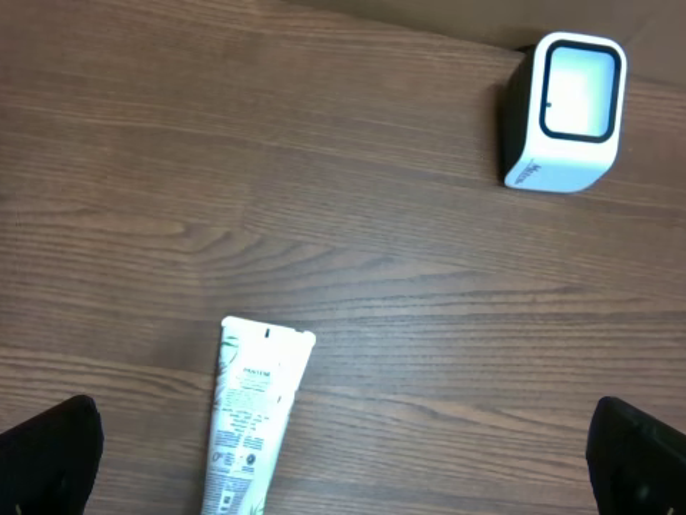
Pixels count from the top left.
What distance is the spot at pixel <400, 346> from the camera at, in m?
about 0.405 m
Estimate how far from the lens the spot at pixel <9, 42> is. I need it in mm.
about 423 mm
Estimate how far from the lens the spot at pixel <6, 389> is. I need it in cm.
about 34.9 cm
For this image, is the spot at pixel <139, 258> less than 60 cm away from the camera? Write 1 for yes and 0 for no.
1
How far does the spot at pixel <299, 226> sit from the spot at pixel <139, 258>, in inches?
about 5.5 in
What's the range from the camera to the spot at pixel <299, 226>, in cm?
about 41.9 cm
